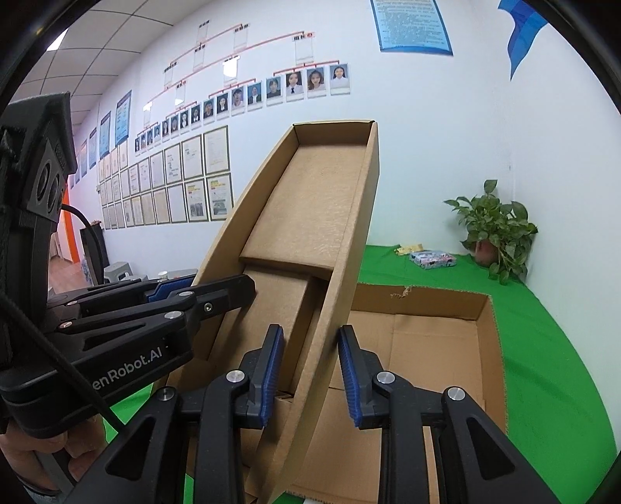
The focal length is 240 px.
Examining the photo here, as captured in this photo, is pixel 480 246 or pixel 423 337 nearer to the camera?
pixel 423 337

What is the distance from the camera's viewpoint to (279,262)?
0.499 feet

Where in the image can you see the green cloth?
[551, 368]

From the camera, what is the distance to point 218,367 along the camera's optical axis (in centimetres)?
13.1

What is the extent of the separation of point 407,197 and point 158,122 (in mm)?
2305

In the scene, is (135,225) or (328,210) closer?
(328,210)

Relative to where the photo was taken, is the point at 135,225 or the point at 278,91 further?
the point at 135,225

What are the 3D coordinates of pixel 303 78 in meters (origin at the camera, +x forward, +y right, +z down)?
(1.110, -0.050, -1.155)

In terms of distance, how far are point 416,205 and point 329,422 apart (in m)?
1.180

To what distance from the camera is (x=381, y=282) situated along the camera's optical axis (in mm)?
882

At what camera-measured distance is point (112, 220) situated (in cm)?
262.7

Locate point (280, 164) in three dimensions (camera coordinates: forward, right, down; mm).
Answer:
(198, -28, -92)

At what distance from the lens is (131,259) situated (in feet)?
8.550

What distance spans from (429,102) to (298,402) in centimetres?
139.1

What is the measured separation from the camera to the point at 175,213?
6.445ft

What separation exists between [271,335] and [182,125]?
2209 mm

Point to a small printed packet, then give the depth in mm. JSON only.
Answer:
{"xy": [433, 259], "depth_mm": 1000}

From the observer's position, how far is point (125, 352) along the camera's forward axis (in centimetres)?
6.1

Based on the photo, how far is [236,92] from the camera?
1.288 meters
